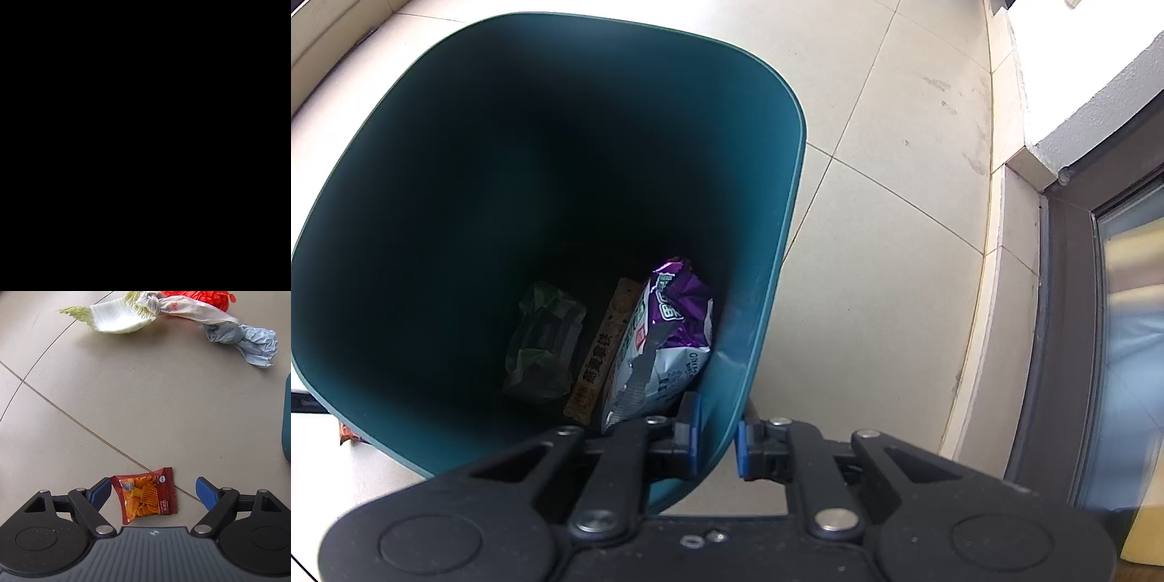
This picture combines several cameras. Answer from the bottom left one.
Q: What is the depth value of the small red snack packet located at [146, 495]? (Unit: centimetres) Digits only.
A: 18.0
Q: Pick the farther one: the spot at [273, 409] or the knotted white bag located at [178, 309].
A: spot at [273, 409]
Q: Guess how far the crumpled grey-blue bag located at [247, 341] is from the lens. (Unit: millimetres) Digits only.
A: 196
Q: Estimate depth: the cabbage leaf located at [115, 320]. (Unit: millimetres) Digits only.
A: 189
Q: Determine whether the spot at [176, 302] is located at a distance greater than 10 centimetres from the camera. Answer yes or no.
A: yes
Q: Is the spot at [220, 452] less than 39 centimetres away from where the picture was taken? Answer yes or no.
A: yes
